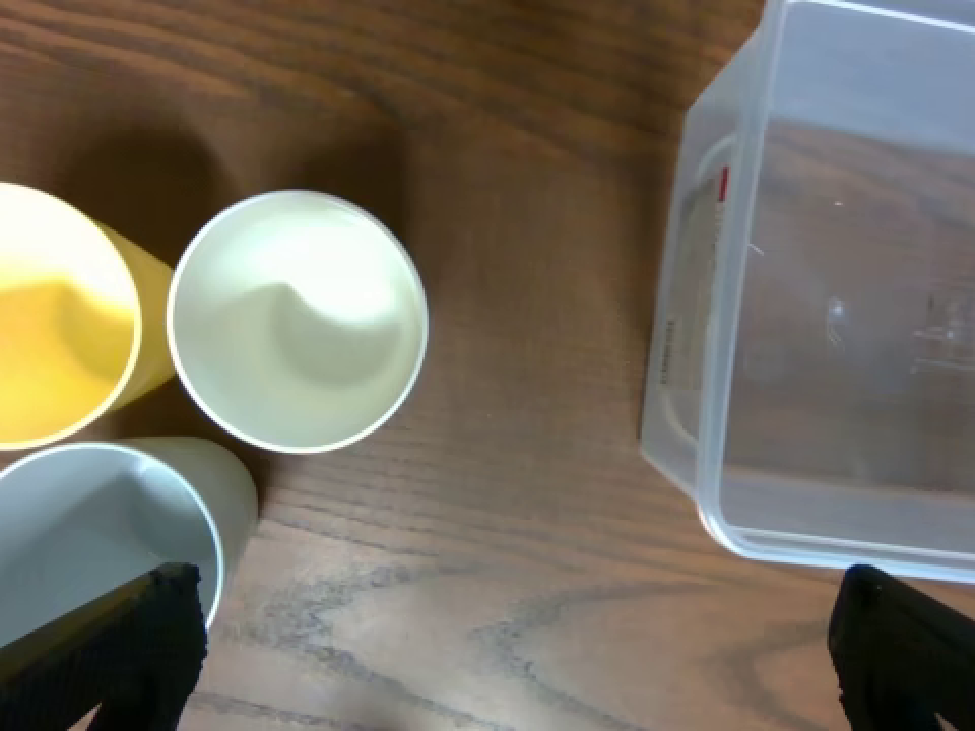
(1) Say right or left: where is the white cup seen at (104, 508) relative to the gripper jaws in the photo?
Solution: left
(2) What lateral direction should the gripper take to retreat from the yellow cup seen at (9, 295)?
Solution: right
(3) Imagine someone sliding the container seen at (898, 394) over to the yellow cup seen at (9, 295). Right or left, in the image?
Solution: left
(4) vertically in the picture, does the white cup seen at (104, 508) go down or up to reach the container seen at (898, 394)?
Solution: up
